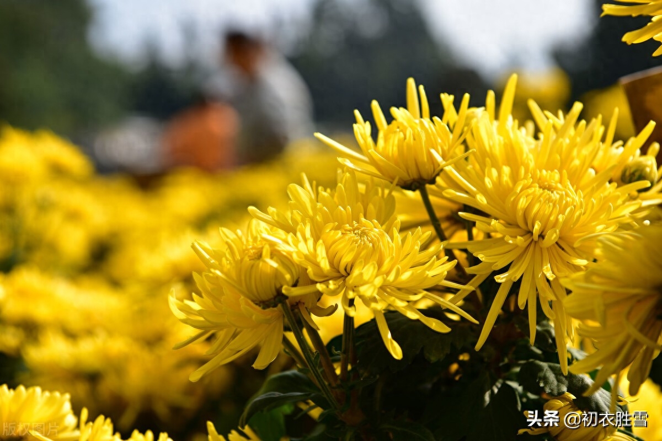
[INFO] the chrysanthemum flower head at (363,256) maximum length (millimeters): 105
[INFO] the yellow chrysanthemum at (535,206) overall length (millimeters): 135
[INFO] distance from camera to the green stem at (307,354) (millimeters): 433
